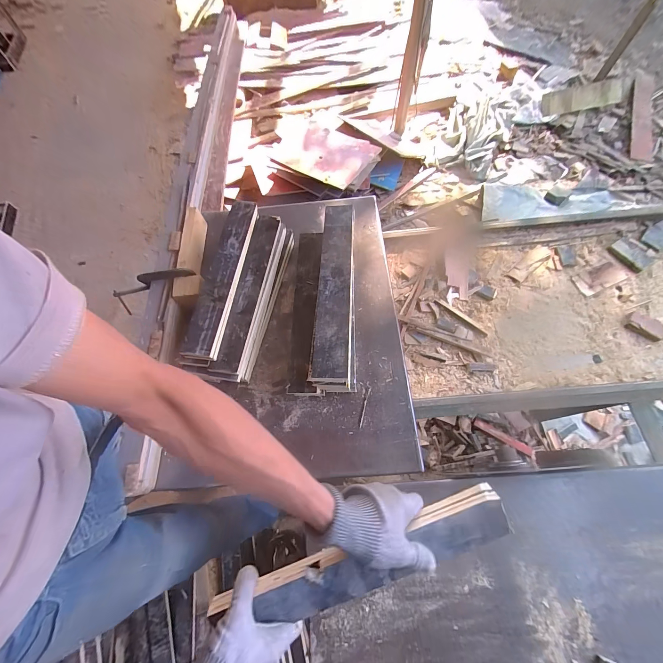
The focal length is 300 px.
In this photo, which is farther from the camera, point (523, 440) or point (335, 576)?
point (523, 440)

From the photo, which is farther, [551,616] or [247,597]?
[551,616]

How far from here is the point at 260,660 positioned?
34.3cm

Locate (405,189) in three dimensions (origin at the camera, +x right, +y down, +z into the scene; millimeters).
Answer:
(439, -848, 1761)

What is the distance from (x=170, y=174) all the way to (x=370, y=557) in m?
2.48

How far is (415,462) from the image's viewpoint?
559mm

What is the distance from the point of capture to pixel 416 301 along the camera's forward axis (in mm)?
782

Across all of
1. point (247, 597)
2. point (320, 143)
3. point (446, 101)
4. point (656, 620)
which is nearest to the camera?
point (247, 597)

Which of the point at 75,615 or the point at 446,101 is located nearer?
the point at 75,615

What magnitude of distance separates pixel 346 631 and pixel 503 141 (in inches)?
97.44

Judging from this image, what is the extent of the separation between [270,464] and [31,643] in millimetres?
339

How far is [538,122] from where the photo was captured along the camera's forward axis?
2028mm

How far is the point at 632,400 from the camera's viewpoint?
66.3cm

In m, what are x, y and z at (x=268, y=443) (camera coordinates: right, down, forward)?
(-0.073, 0.129, 0.340)

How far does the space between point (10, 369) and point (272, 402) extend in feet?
1.55

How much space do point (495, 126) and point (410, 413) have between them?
2.18 meters

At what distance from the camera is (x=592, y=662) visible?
43.3 centimetres

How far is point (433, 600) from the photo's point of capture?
1.563 feet

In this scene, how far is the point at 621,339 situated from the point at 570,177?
64.94 inches

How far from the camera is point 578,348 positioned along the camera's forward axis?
0.71 m

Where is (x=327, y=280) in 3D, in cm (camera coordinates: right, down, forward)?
(-0.9, -10.1, 58.9)

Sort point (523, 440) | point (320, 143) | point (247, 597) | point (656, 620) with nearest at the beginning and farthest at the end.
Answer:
point (247, 597)
point (656, 620)
point (523, 440)
point (320, 143)

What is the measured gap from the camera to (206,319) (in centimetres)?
60.1
